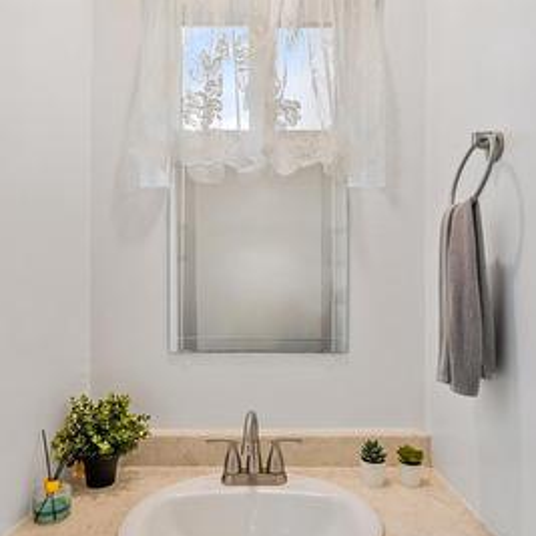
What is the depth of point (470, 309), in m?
0.93
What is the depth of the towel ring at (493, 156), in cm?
97.8
